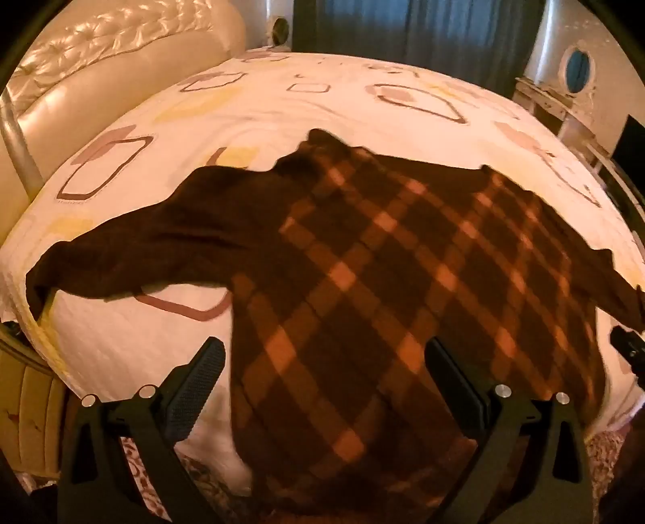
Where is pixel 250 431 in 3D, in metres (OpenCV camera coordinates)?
(-0.046, 0.100, 0.121)

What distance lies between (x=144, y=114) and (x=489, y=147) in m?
0.918

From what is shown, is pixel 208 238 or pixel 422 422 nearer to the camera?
pixel 422 422

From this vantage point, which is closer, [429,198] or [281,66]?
[429,198]

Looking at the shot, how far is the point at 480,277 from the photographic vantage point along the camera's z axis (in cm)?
18.6

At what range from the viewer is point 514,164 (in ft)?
1.152

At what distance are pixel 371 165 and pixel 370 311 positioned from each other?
17.9cm

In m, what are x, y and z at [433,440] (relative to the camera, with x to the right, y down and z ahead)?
(0.069, 0.108, 0.115)

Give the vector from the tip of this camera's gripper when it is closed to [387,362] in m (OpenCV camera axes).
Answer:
(0.040, 0.025, 0.013)

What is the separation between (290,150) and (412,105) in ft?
1.257

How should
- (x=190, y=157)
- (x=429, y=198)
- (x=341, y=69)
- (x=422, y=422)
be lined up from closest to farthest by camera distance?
(x=422, y=422) → (x=429, y=198) → (x=190, y=157) → (x=341, y=69)

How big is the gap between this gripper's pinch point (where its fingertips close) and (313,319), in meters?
0.031

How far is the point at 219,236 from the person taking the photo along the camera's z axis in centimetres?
19.7

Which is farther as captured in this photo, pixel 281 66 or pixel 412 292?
pixel 281 66

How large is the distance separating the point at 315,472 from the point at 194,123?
56.7 cm

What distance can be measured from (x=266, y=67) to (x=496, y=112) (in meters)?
0.947

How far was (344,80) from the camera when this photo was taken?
58.2 centimetres

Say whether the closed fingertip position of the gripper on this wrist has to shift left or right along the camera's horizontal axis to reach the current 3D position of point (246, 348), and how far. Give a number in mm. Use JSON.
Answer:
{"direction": "left", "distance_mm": 50}

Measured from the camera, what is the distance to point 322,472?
0.356 ft

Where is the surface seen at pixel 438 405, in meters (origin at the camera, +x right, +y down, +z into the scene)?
(0.073, 0.088, 0.127)

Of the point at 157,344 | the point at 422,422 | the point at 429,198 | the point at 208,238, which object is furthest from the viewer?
the point at 429,198

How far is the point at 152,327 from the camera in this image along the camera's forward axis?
0.157 meters

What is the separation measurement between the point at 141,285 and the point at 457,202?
33.3cm

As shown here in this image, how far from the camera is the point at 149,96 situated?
0.607 m

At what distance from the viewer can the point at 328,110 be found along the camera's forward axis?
39.9cm

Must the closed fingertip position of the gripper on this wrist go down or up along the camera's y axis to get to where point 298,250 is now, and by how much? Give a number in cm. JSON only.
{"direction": "up", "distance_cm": 4.9}

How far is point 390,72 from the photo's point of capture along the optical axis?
76.6 cm
